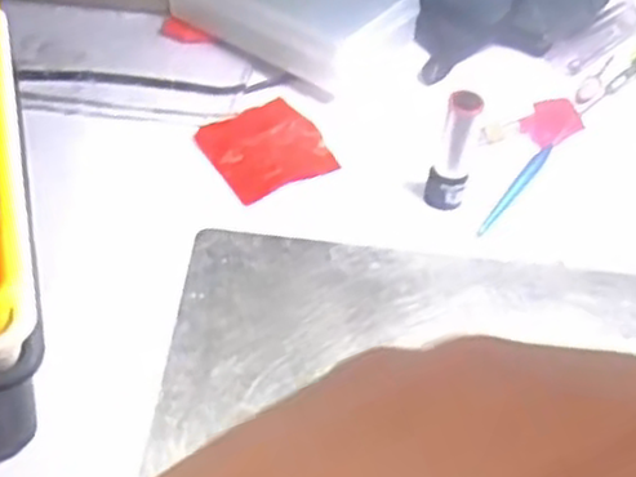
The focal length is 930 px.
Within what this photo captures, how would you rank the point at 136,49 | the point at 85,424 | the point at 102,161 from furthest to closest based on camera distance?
the point at 136,49
the point at 102,161
the point at 85,424

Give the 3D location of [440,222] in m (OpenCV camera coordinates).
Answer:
(0.056, -0.007, 0.429)

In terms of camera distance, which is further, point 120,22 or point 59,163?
point 120,22

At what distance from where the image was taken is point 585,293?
0.405 m

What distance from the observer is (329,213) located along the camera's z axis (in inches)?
16.83

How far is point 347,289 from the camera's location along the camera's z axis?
397mm

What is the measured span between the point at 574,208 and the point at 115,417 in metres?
0.231

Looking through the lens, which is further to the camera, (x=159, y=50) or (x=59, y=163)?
(x=159, y=50)

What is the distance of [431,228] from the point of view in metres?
0.427

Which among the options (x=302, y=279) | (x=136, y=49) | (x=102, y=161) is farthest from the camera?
(x=136, y=49)

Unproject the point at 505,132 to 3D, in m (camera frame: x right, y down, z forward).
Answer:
(0.093, -0.053, 0.471)

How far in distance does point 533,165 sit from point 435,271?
0.276 ft

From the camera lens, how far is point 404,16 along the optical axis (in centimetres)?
48.7

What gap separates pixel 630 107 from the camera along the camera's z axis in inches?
19.24

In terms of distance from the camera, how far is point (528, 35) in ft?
1.661

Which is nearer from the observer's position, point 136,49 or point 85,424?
point 85,424

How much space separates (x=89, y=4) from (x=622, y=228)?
0.310 meters

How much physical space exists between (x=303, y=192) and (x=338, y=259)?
42mm

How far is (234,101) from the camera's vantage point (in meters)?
0.471

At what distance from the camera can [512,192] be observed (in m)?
0.442

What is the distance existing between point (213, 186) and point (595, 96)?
0.208 metres

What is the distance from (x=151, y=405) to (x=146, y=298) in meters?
0.053

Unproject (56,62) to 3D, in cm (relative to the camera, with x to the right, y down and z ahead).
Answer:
(-13.8, -9.3, 48.2)
